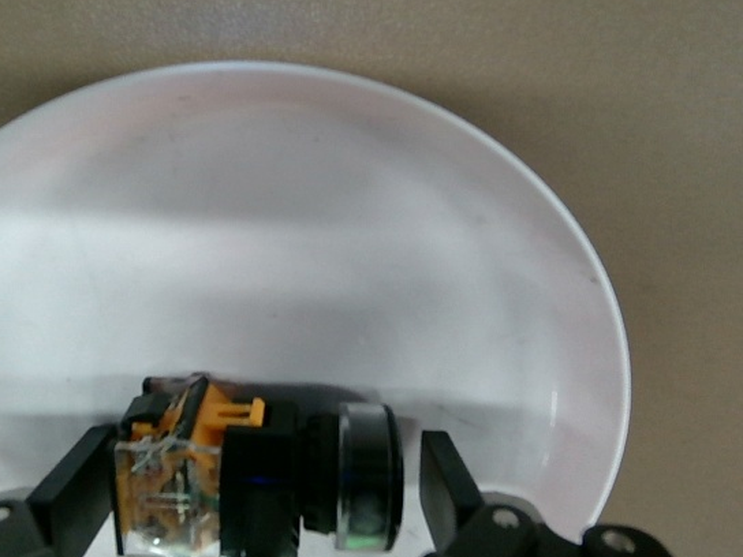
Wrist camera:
[request] Is the orange switch at (178, 475) sitting left or right of the fingertips? Tell me briefly.
[reply] Looks like left.
